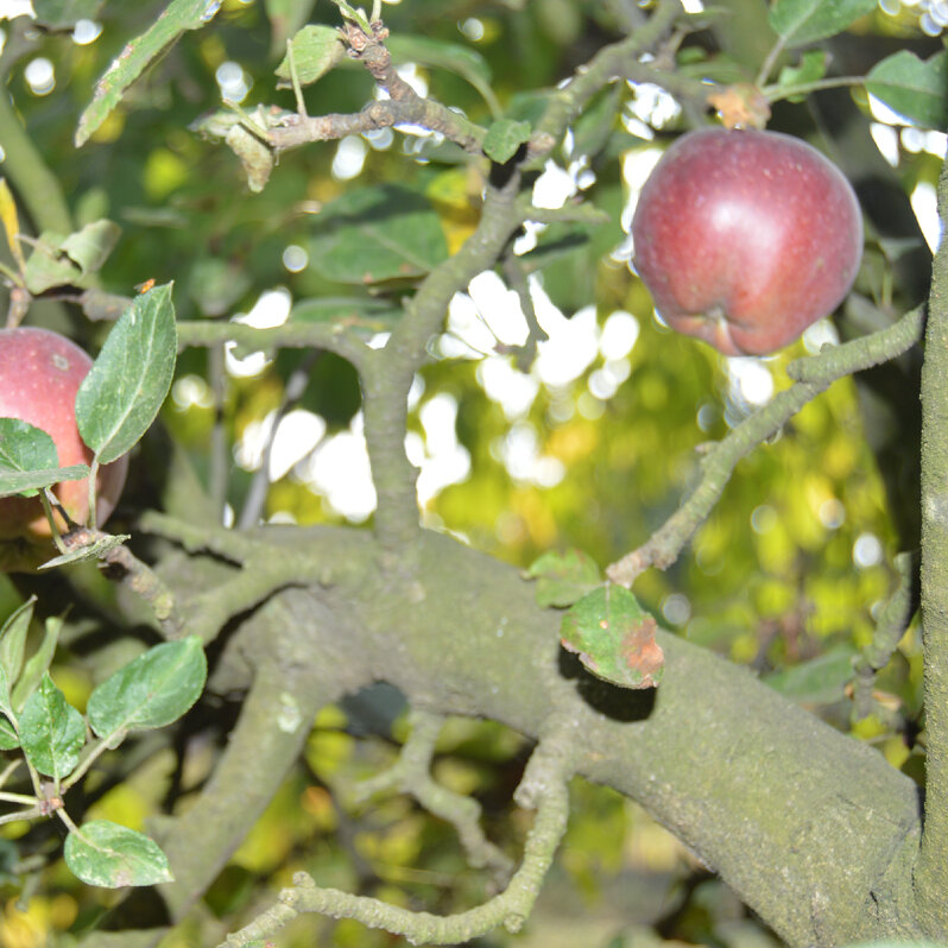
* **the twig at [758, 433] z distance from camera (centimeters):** 43
